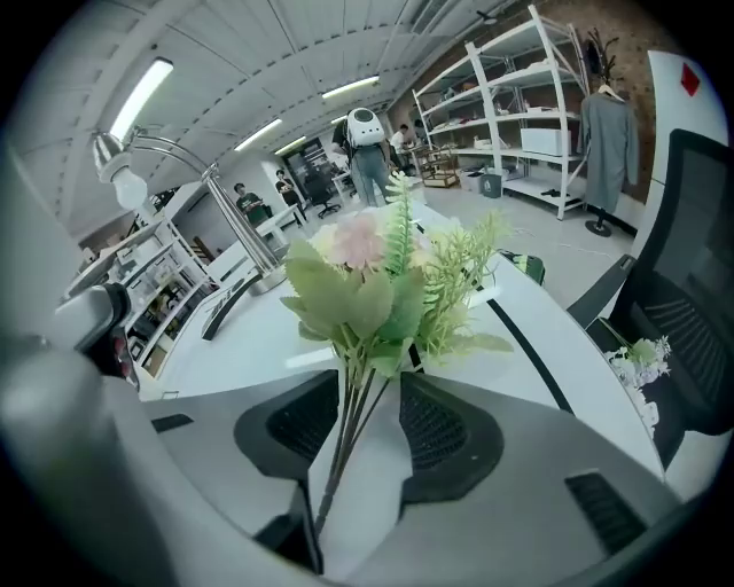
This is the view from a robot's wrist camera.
Input: Verify: the spot at pixel (274, 229) has smaller depth from the camera than the spot at pixel (507, 242).
Output: No.
Input: The spot at pixel (231, 341) or the spot at pixel (507, 218), farther from camera? Reply in plain English.
Output: Between the spot at pixel (507, 218) and the spot at pixel (231, 341), the one that lies farther from the camera is the spot at pixel (507, 218).
Input: which is deeper the spot at pixel (319, 193) or the spot at pixel (518, 188)
Reply in plain English.
Output: Depth comparison of the spot at pixel (319, 193) and the spot at pixel (518, 188): the farther is the spot at pixel (319, 193).
